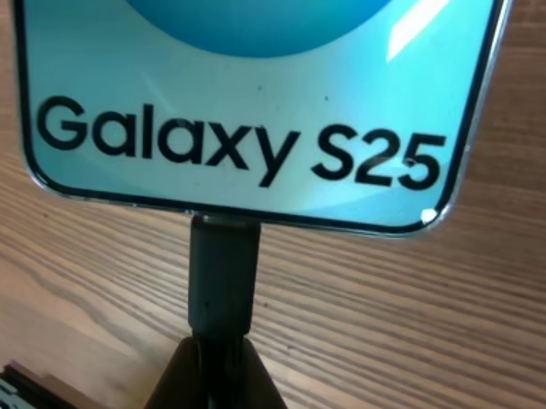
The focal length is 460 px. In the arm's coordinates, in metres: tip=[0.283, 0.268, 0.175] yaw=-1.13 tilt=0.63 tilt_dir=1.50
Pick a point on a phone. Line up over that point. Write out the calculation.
Phone: at (255, 70)
Spot straight below the gripper: (401, 216)
Offset right in the image ≈ 0.017 m, ignoring height (the point only appears left of the landing spot because of the viewpoint)
Offset up in the image ≈ 0.055 m
Image right, in the arm's axes = (cos(yaw), sin(yaw)) = (cos(-1.13), sin(-1.13)) = (0.427, -0.904)
Image up, in the arm's axes = (-sin(yaw), cos(yaw)) = (0.904, 0.427)
Move = offset right * image right + offset up * image up = 0.017 * (0.427, -0.904) + 0.055 * (0.904, 0.427) = (0.057, 0.008) m
Target = tip + move = (0.283, 0.268) + (0.057, 0.008) = (0.340, 0.276) m
Length of the move = sqrt(0.057^2 + 0.008^2) = 0.058 m
Lined up before moving (within 0.02 m)? 0.058 >= 0.02, so no
